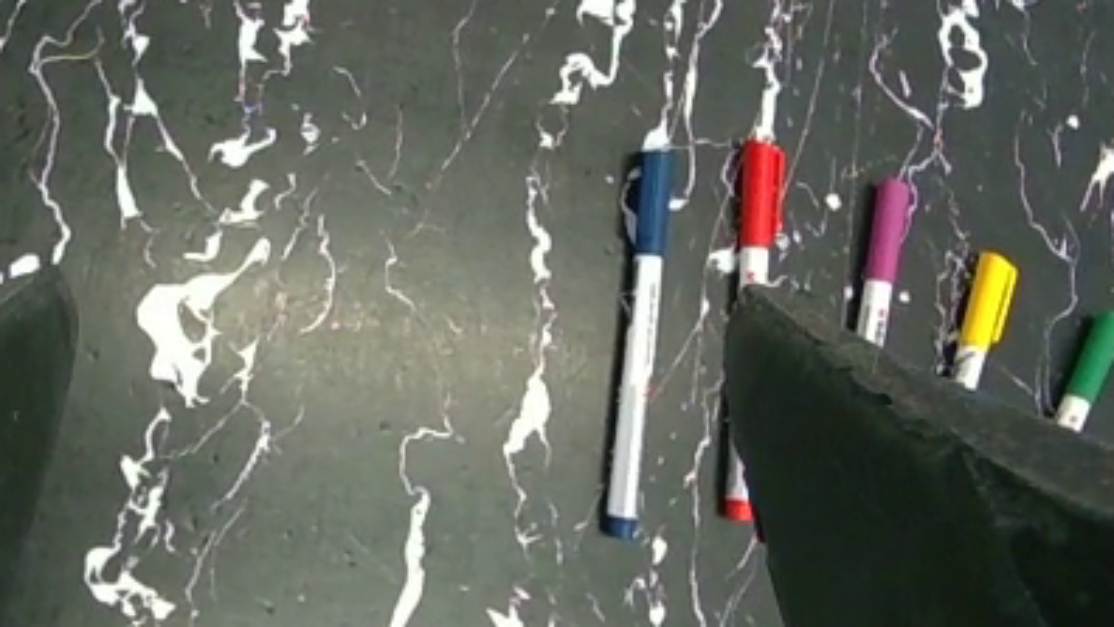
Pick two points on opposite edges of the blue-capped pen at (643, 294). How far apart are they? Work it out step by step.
True span ≈ 13.8 cm
Edges: (619, 535), (658, 149)
Span in the image = √((658 − 619)² + (535 − 149)²) = 388 px
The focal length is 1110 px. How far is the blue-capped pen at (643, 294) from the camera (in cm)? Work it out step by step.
Distance from the camera = focal length × true span / span in the image = 1110 × 13.8 / 388 = 39.5 cm
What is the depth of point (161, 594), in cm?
34.1
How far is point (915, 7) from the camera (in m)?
0.466
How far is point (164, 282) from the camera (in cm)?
35.7
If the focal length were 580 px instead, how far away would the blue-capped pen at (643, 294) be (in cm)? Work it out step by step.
Distance from the camera = focal length × true span / span in the image = 580 × 13.8 / 388 = 20.6 cm
